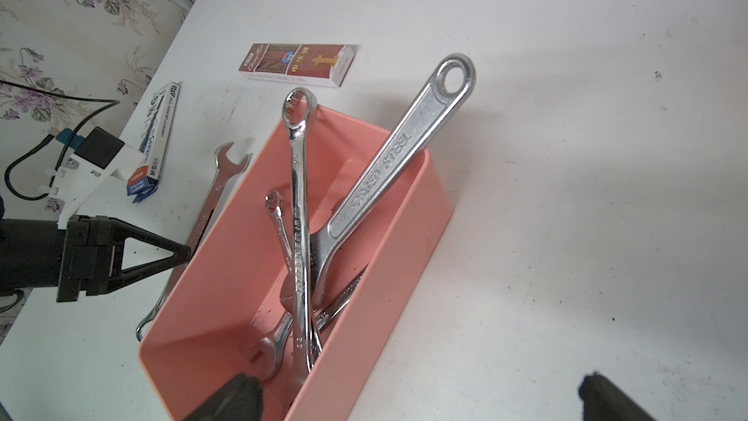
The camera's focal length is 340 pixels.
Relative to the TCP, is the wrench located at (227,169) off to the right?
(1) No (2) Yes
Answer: 1
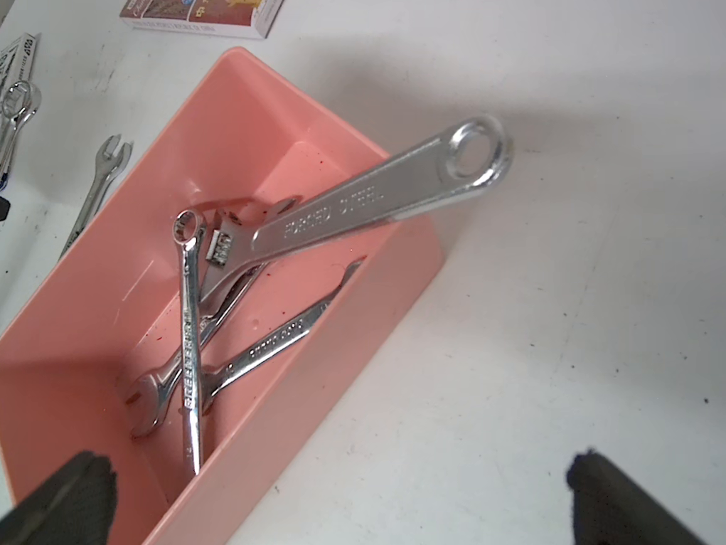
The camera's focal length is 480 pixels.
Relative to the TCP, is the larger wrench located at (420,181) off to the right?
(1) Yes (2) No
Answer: 1
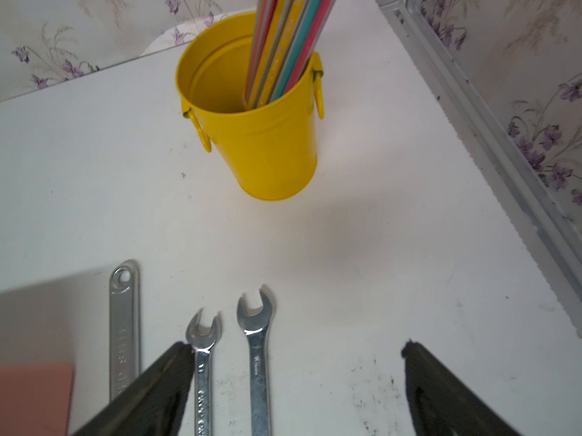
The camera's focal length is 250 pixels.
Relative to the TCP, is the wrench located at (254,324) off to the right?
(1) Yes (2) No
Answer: 2
